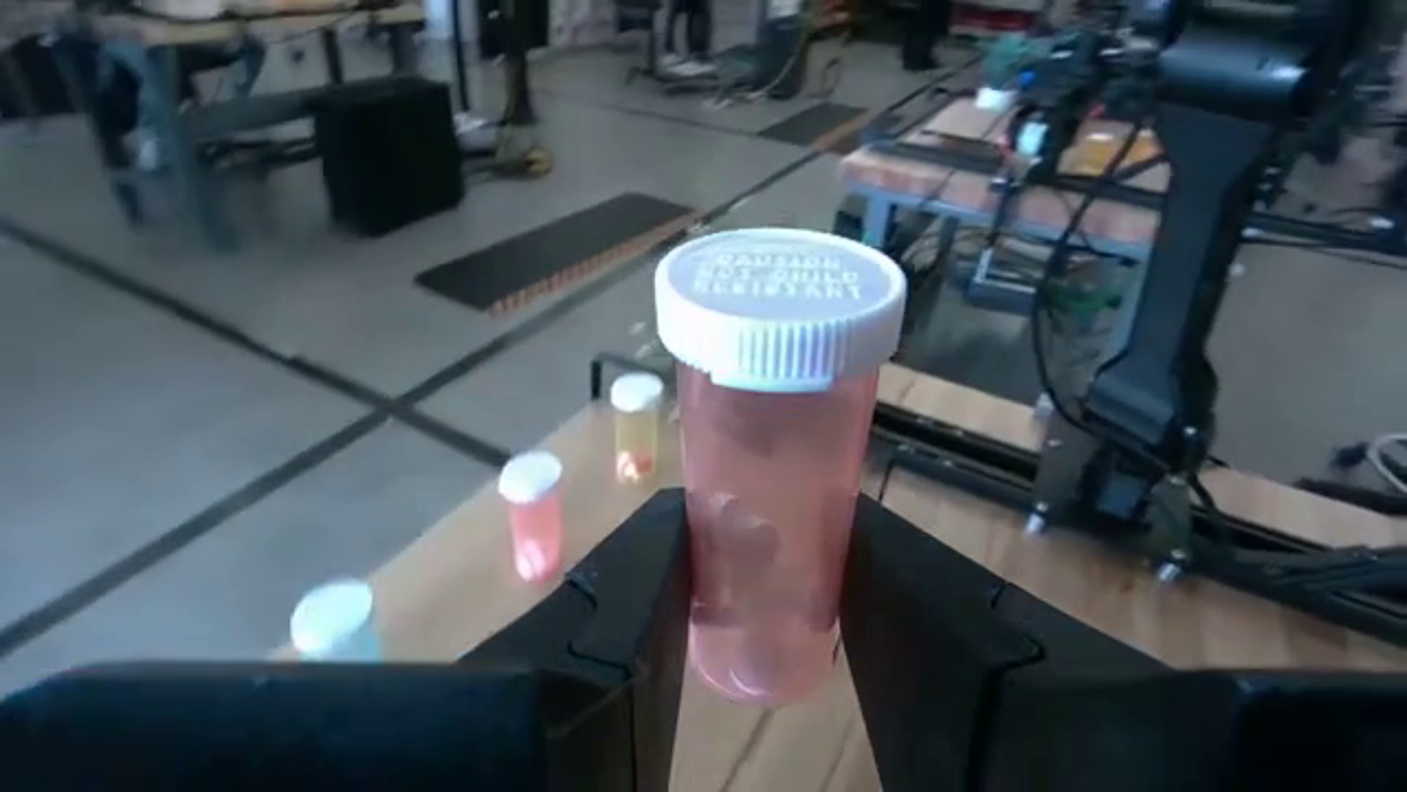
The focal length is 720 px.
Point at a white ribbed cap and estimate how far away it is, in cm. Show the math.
Location: (779, 298)
Edge pixels: (656, 310), (902, 310)
Span in the image = 902 - 656 = 246 px
Actual span ~ 2.7 cm
Depth = focal length * actual span / span in the image = 720 * 2.7 / 246 = 7.9 cm
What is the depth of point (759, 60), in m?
5.425
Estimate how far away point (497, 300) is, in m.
2.659
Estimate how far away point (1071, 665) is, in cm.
5.9
